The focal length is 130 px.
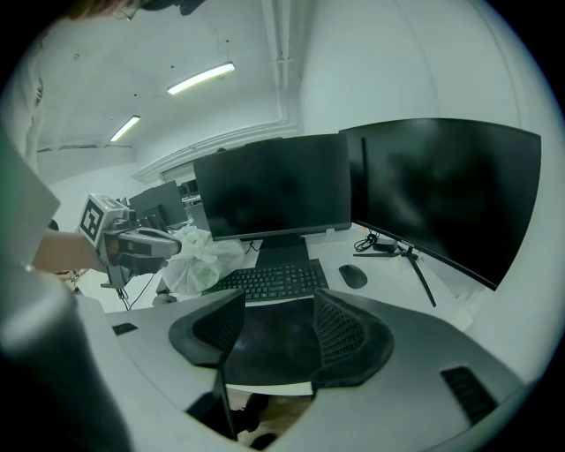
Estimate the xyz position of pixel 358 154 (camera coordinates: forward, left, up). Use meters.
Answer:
(0.399, -0.271, 0.240)

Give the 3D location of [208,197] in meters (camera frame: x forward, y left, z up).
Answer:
(0.449, 0.265, 0.096)

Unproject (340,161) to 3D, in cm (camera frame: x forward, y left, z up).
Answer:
(38.5, -18.9, 20.0)

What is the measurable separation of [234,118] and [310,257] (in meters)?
3.14

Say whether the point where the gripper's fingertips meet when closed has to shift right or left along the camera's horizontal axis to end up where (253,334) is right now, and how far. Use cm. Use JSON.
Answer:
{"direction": "left", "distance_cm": 6.3}

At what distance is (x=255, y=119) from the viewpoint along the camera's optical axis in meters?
2.33

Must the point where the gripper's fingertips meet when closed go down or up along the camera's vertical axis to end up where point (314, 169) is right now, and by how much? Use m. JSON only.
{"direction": "up", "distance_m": 0.224}

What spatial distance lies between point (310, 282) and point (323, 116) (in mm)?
1794

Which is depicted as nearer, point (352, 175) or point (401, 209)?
point (401, 209)

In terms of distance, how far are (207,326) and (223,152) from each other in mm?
473

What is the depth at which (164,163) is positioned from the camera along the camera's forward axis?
2.74 m

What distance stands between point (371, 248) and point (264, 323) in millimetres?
475

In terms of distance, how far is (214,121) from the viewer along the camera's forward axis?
228.7 centimetres

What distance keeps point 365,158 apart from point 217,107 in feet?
10.85

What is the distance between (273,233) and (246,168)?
0.802 ft

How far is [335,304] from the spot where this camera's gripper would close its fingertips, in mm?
53

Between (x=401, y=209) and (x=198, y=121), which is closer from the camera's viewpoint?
(x=401, y=209)

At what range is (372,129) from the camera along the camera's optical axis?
1.041 ft

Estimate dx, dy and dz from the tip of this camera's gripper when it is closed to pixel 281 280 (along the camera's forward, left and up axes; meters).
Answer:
(0.306, -0.006, -0.131)

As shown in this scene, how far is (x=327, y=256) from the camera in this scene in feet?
1.67

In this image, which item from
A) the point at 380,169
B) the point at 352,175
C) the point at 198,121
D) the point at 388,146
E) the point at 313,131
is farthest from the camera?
the point at 198,121

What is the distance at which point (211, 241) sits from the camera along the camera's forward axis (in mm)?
488

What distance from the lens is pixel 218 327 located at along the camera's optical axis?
0.06 meters

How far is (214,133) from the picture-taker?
7.916 ft

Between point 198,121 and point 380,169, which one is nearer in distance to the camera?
point 380,169

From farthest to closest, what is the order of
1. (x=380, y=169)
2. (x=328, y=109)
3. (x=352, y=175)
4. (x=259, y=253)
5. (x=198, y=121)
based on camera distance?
(x=198, y=121)
(x=328, y=109)
(x=259, y=253)
(x=352, y=175)
(x=380, y=169)

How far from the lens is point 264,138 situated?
2.74 meters
